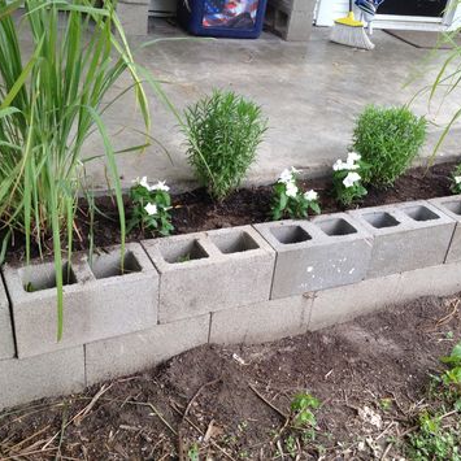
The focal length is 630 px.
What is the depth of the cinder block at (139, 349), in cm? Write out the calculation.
Endpoints: (85, 365), (209, 332)
Actual size ≈ 37.4 cm
Size in pixels = √((209 - 85)² + (365 - 332)²) = 128 px
Depth = focal length × actual size / size in pixels = 630 × 37.4 / 128 = 184.1 cm
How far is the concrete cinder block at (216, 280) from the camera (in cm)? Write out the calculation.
Endpoints: (159, 280), (275, 255)
Actual size ≈ 34.7 cm
Size in pixels = √((275 - 159)² + (280 - 255)²) = 119 px
Depth = focal length × actual size / size in pixels = 630 × 34.7 / 119 = 183.7 cm
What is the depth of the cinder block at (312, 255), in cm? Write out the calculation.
Endpoints: (275, 259), (371, 243)
Actual size ≈ 31.1 cm
Size in pixels = √((371 - 275)² + (259 - 243)²) = 97 px
Depth = focal length × actual size / size in pixels = 630 × 31.1 / 97 = 202.0 cm
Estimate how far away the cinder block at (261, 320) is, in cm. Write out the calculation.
Endpoints: (209, 330), (310, 313)
Actual size ≈ 32.6 cm
Size in pixels = √((310 - 209)² + (330 - 313)²) = 102 px
Depth = focal length × actual size / size in pixels = 630 × 32.6 / 102 = 201.4 cm
